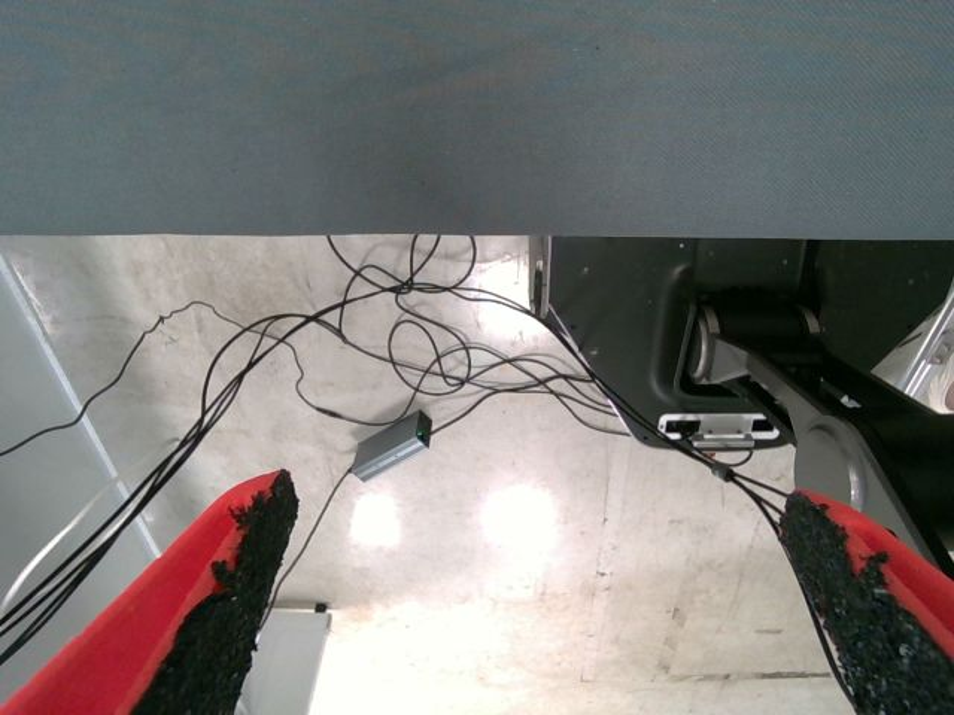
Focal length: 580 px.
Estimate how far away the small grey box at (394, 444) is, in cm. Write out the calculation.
Actual size ≈ 21.8 cm
Edge pixels: (352, 467), (431, 424)
Size in pixels = √((431 - 352)² + (467 - 424)²) = 90 px
Depth = focal length · actual size / size in pixels = 580 · 21.8 / 90 = 140.5 cm
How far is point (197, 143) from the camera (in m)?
0.198
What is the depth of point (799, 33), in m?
0.179
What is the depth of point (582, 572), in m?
1.812
